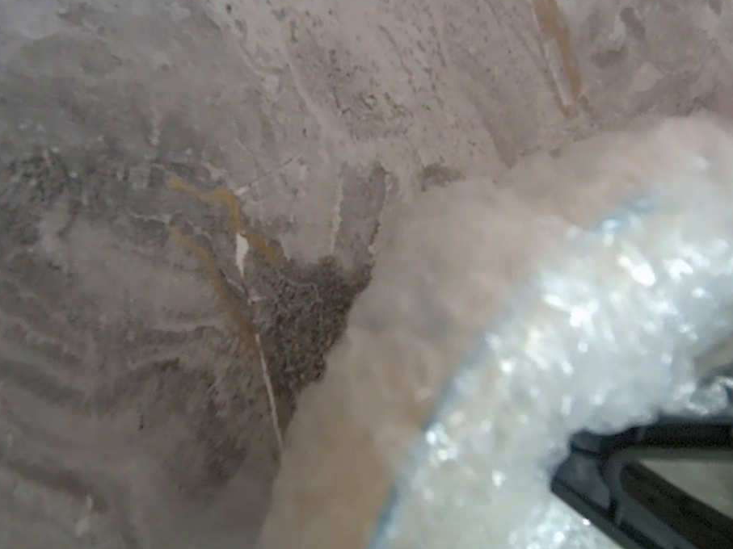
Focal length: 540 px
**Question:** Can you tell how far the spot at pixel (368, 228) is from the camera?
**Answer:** The spot at pixel (368, 228) sits about 126 mm away.

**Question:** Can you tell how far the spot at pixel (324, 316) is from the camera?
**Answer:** The spot at pixel (324, 316) sits about 122 mm away.

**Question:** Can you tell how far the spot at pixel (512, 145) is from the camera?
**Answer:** The spot at pixel (512, 145) sits about 149 mm away.

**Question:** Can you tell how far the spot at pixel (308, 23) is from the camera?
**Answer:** The spot at pixel (308, 23) sits about 114 mm away.

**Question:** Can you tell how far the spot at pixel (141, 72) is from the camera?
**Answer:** The spot at pixel (141, 72) sits about 96 mm away.

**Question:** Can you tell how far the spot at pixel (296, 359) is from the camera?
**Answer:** The spot at pixel (296, 359) sits about 119 mm away.

